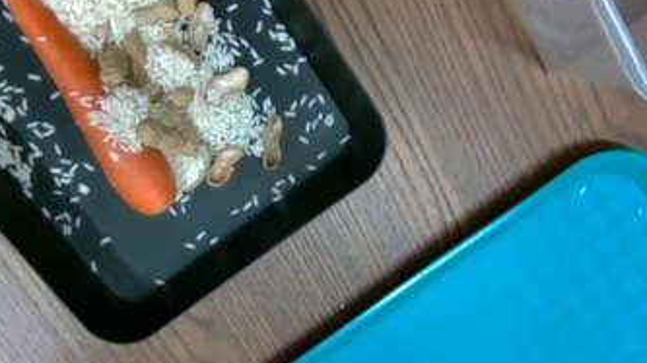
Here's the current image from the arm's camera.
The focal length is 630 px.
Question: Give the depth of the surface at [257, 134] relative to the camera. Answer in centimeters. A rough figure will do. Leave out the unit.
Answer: 35

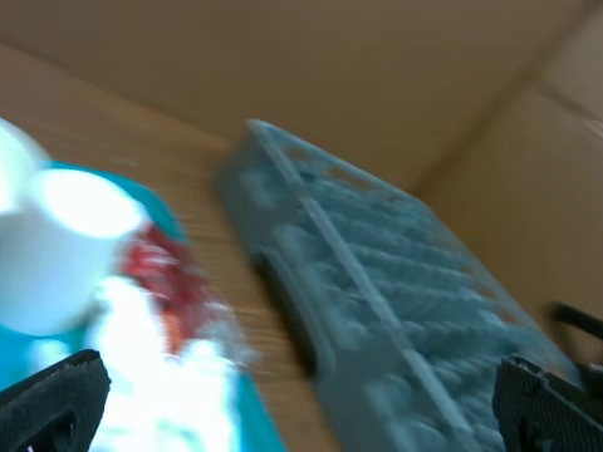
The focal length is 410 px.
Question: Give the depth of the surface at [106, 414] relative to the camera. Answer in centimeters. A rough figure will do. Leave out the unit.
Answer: 21

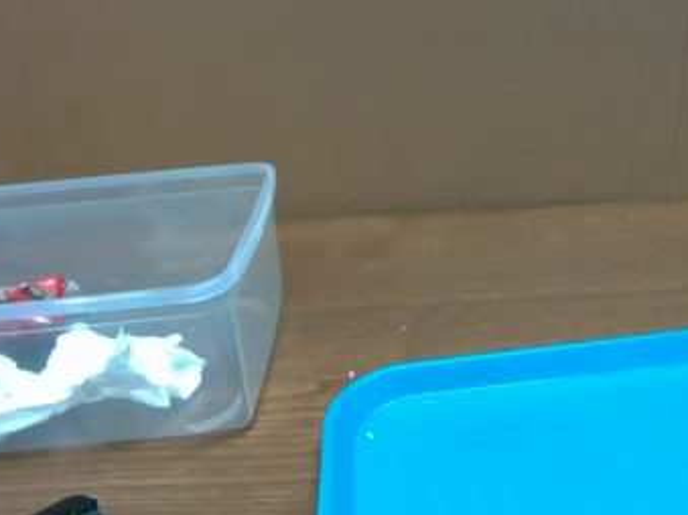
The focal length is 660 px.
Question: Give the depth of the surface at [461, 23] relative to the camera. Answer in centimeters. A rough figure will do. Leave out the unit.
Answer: 54

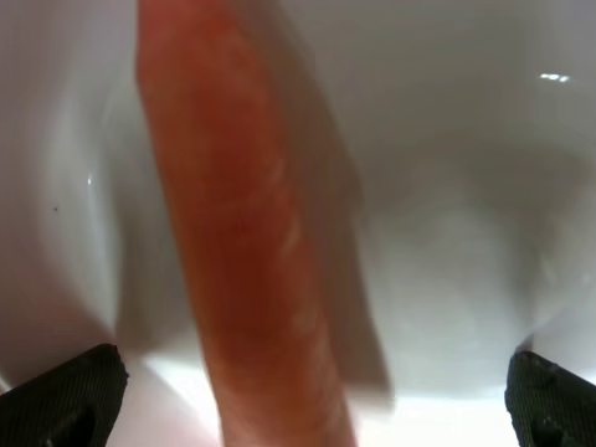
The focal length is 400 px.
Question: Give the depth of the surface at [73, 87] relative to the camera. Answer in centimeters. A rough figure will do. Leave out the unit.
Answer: 7

